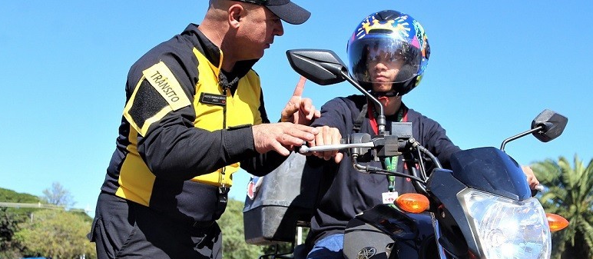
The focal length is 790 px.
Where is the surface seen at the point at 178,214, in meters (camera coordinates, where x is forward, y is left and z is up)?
(3.10, 0.45, -0.33)

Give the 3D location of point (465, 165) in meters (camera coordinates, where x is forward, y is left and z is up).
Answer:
(2.54, -0.55, -0.12)

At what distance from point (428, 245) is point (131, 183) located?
1.15 meters

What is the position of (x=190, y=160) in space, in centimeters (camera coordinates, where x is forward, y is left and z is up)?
(264, 35, -10)

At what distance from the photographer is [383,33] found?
11.3 feet

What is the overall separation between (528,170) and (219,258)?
1361mm

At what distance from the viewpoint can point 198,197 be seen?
3.15m

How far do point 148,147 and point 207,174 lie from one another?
47 centimetres

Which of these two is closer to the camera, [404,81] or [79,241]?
[404,81]

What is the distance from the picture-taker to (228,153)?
8.73 feet

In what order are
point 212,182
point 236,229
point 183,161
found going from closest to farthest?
1. point 183,161
2. point 212,182
3. point 236,229

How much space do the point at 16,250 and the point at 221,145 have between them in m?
81.9

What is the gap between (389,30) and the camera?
3464 millimetres

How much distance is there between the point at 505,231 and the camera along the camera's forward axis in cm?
232

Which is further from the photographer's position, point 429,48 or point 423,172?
point 429,48

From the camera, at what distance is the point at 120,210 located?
304cm

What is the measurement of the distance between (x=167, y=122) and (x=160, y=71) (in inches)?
9.2

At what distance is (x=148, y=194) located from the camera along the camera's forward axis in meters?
3.04

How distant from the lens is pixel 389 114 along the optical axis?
3667 mm

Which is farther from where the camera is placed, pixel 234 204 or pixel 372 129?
pixel 234 204

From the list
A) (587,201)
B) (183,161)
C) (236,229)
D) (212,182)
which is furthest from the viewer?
(236,229)

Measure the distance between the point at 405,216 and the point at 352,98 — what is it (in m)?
1.08

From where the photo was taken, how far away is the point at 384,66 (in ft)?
11.4
